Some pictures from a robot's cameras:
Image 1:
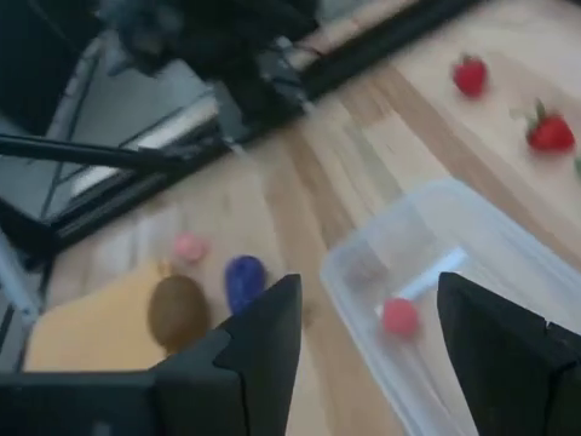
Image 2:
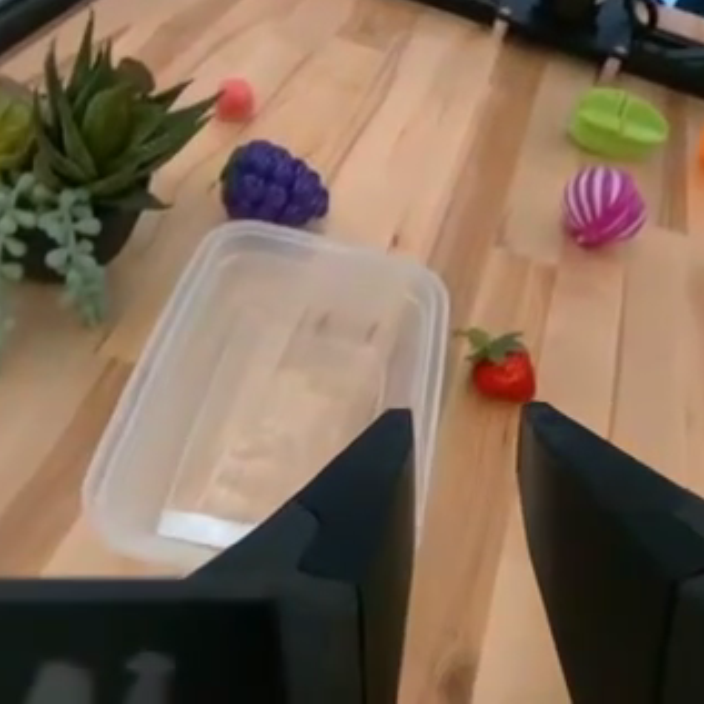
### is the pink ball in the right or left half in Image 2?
right

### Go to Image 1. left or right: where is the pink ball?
left

